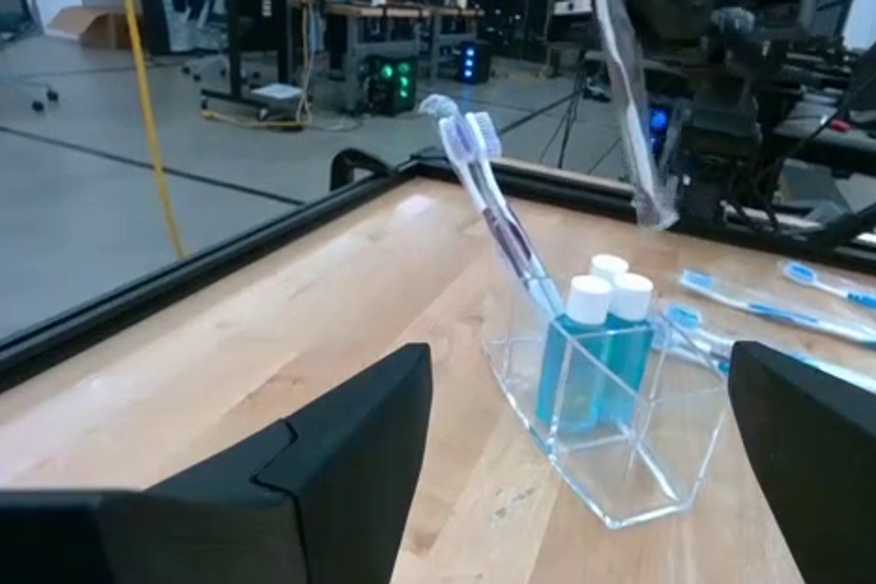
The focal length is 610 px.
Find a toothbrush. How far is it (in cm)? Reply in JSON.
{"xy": [798, 270], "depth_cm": 62.2}
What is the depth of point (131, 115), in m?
3.299
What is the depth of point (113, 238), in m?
2.070
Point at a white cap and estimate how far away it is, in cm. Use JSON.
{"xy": [588, 298], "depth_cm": 33.6}
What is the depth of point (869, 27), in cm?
383.9
